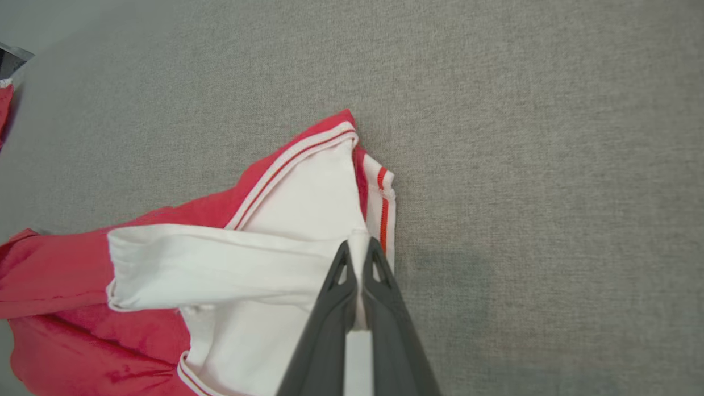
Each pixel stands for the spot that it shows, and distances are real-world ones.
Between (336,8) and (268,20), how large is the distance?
5.5 cm

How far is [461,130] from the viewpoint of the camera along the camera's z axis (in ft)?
0.47

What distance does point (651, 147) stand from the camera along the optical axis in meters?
0.12

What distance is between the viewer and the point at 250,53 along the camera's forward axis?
207 mm

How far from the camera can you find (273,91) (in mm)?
189

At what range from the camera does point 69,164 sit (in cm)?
26.0

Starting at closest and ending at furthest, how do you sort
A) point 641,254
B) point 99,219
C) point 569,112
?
point 641,254 → point 569,112 → point 99,219

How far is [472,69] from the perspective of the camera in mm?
151

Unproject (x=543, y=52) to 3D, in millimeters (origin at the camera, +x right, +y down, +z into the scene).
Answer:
(95, -73, 142)

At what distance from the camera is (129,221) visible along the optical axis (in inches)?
8.06

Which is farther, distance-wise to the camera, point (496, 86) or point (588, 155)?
point (496, 86)

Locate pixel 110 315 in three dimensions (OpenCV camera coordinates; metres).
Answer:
(-0.176, 0.085, 0.194)

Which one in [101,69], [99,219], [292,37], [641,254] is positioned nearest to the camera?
[641,254]

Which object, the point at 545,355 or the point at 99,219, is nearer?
the point at 545,355

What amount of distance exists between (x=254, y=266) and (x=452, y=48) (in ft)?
0.51

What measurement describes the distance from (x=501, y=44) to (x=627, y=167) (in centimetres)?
8.5

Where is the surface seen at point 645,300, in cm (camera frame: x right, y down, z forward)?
(12.0, 4.2, 10.5)

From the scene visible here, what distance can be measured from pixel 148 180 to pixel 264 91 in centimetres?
11.1

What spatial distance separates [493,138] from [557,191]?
0.123 feet

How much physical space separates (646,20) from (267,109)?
20.5 cm

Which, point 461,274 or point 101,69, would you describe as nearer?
point 461,274

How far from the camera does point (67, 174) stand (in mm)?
258

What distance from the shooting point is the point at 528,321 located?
0.12 meters
